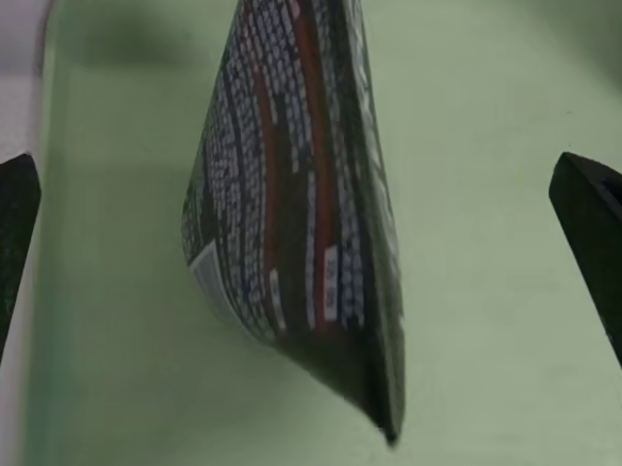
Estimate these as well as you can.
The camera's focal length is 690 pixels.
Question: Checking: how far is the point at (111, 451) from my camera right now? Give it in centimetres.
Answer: 18.1 centimetres

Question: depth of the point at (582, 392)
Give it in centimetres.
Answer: 19.5 centimetres

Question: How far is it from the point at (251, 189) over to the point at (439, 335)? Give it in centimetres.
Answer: 10.6 centimetres

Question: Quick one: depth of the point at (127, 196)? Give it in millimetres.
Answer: 194 millimetres

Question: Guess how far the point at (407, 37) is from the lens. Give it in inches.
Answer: 8.3 inches

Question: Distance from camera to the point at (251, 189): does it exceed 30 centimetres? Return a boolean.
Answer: False

